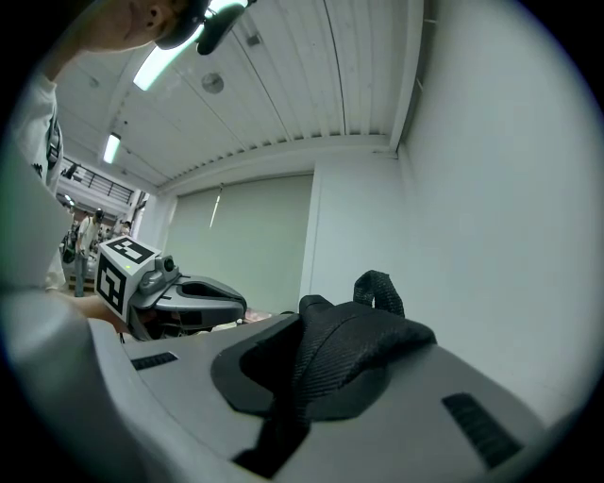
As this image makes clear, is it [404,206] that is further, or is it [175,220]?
[175,220]

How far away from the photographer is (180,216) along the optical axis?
3.04m

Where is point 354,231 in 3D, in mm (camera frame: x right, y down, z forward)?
(608, -114, 1566)

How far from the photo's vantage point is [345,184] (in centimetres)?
171.5

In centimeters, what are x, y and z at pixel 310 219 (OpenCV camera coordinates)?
(12.6, -27.7, 175.7)

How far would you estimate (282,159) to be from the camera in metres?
2.08

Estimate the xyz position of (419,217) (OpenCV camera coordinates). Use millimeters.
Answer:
(1221, -249, 1217)

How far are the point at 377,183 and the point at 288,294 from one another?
73.30 inches

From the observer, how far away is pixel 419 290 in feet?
3.54

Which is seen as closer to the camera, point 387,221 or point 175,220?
point 387,221

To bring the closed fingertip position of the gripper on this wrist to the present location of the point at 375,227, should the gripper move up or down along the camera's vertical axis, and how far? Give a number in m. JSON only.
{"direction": "up", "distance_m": 0.209}

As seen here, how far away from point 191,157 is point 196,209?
118.2 centimetres

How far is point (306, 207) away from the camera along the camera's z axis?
2033 millimetres

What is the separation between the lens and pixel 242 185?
8.319 ft

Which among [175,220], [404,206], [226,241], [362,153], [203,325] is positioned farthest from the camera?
[175,220]

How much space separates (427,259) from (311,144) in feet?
6.64

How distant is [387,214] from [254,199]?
6.693 feet

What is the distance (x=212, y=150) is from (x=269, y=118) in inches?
54.38

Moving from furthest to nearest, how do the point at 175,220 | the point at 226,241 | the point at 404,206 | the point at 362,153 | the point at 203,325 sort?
1. the point at 175,220
2. the point at 226,241
3. the point at 362,153
4. the point at 404,206
5. the point at 203,325

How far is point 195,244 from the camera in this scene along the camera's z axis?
2.62m

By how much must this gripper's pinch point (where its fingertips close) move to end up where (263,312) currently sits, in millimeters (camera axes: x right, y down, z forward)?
(-532, 984, 1825)

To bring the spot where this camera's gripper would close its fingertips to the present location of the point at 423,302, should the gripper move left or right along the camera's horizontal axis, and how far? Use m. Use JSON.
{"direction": "right", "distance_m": 1.089}

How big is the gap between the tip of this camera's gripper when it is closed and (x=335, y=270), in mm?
1510

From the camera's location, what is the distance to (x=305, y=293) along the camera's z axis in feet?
5.20

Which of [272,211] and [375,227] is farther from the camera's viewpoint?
[272,211]

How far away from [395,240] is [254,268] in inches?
75.86

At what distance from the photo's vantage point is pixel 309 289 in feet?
5.19
